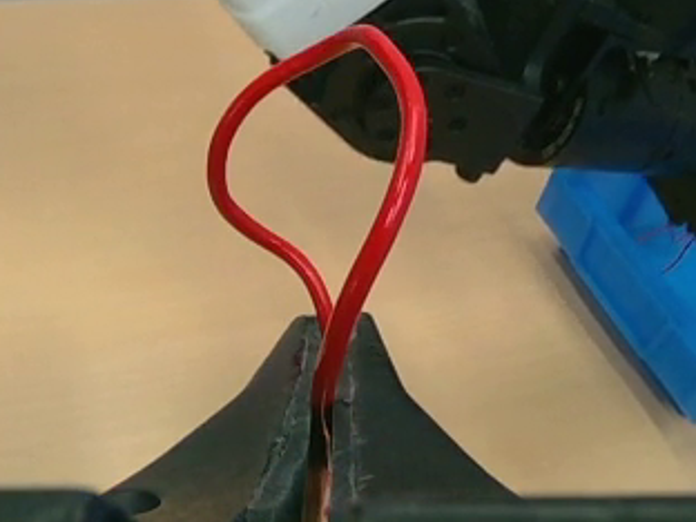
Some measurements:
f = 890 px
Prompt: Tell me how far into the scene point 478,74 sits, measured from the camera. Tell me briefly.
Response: It's roughly 0.274 m from the lens.

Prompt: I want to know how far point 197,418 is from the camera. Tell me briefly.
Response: About 0.405 m from the camera.

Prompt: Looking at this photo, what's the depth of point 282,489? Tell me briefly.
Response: Depth: 0.077 m.

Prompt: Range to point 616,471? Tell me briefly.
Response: Around 0.426 m.

